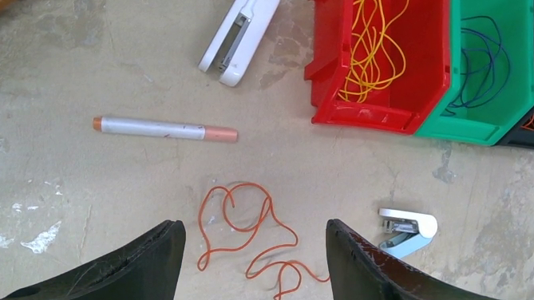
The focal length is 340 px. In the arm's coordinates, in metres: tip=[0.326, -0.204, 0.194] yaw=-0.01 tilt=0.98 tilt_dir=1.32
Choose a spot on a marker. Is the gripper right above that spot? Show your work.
Marker: at (165, 128)
Where the gripper would land: (194, 216)
Offset right in the picture: about -0.029 m
Offset up in the picture: about 0.077 m
Picture right, in the arm's axes = (cos(yaw), sin(yaw)) = (cos(-0.01), sin(-0.01)) = (1.000, -0.010)
Picture up, in the arm's axes = (-sin(yaw), cos(yaw)) = (0.010, 1.000)
Move = offset right * picture right + offset up * picture up = -0.029 * (1.000, -0.010) + 0.077 * (0.010, 1.000) = (-0.028, 0.077) m
Goal = tip + move = (0.326, -0.204) + (-0.028, 0.077) = (0.298, -0.127) m
Distance to move = sqrt((-0.028)^2 + 0.077^2) = 0.082 m
Lined up (within 0.02 m)? 0.082 >= 0.02, so no
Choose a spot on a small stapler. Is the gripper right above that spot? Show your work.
Small stapler: at (407, 228)
Where the gripper would land: (194, 216)
Offset right in the picture: about 0.227 m
Offset up in the picture: about -0.014 m
Picture right, in the arm's axes = (cos(yaw), sin(yaw)) = (cos(-0.01), sin(-0.01)) = (1.000, -0.010)
Picture up, in the arm's axes = (-sin(yaw), cos(yaw)) = (0.010, 1.000)
Move = offset right * picture right + offset up * picture up = 0.227 * (1.000, -0.010) + (-0.014) * (0.010, 1.000) = (0.227, -0.016) m
Goal = tip + move = (0.326, -0.204) + (0.227, -0.016) = (0.553, -0.220) m
Distance to move = sqrt(0.227^2 + (-0.016)^2) = 0.228 m
Lined up (within 0.02 m)? 0.228 >= 0.02, so no
